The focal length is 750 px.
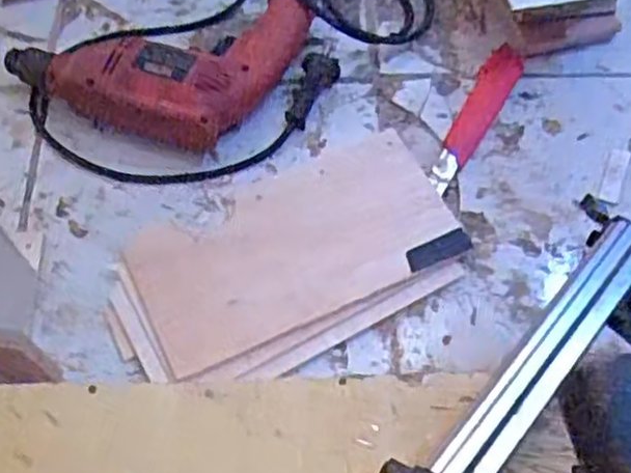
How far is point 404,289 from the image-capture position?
56.9cm

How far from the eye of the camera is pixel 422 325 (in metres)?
0.567

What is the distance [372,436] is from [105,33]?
486 mm

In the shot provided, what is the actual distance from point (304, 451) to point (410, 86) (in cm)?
38.4

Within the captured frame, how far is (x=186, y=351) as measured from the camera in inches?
21.69

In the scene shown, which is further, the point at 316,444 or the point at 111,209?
the point at 111,209

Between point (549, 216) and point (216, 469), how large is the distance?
35.8 centimetres

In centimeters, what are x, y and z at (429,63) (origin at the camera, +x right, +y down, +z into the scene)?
(10.3, -15.6, 68.1)

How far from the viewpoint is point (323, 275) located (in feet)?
1.852

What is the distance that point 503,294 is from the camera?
0.582 meters

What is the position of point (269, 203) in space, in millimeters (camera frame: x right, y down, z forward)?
(-37, -26, 599)

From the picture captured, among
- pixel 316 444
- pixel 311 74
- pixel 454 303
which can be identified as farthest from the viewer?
pixel 311 74

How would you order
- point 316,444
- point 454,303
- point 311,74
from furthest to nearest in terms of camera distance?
point 311,74, point 454,303, point 316,444

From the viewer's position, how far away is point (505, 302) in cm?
57.9

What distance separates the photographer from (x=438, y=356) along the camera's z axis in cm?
55.9

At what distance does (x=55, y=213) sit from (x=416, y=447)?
37.4cm

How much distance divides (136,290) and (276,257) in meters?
0.112

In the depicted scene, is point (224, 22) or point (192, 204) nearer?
point (192, 204)

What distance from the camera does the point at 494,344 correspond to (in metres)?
0.564

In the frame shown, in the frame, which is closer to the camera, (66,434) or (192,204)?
(66,434)

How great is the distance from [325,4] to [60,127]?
0.260 m

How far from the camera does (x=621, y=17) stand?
691mm

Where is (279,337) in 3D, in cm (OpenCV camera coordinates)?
(-2.7, 7.5, 54.8)
